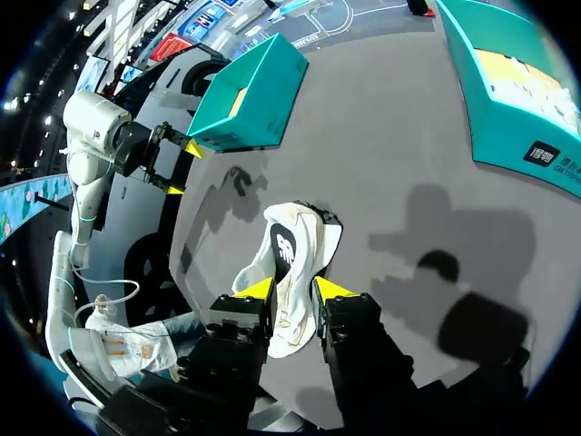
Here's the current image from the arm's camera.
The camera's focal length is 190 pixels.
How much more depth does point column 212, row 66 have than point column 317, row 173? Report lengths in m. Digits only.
1.685
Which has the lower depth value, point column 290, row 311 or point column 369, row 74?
point column 290, row 311
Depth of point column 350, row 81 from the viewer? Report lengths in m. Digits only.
0.352
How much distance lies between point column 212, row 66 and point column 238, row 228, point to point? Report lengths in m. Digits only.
2.836
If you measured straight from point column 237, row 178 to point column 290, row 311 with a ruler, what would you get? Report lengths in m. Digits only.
0.406
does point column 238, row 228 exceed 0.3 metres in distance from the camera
yep
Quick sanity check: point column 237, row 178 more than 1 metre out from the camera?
nope
